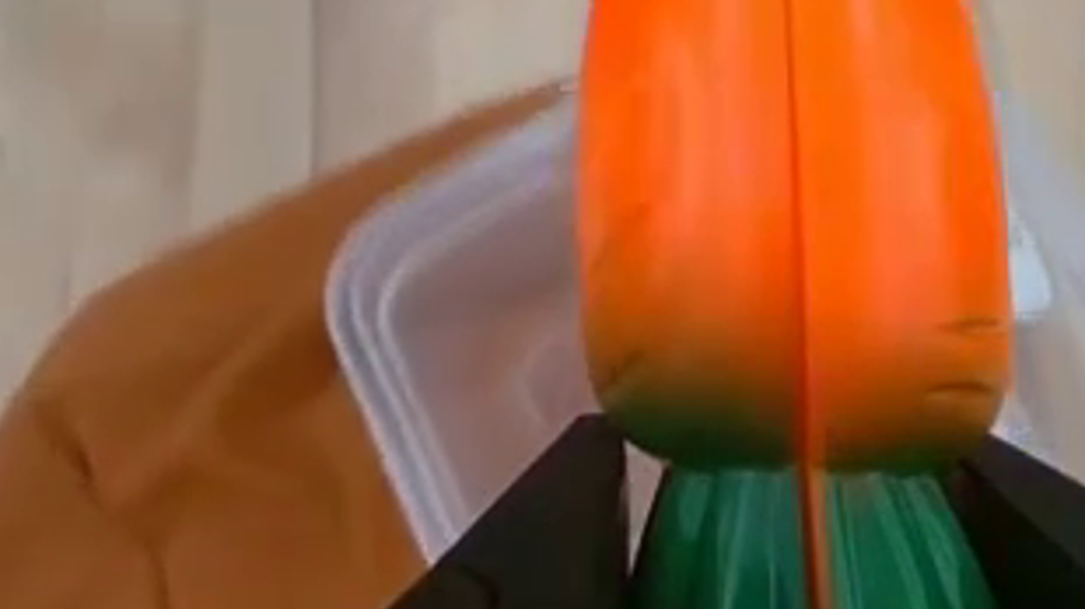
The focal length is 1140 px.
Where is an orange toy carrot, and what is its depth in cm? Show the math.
Pixel: (792, 215)
Opposite edges: (582, 203), (1002, 203)
Span in the image = 1002 - 582 = 420 px
Real span ≈ 3.2 cm
Depth = focal length * real span / span in the image = 1140 * 3.2 / 420 = 8.7 cm
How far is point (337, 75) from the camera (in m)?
0.400
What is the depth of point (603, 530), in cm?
8.2
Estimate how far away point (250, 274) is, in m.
0.356
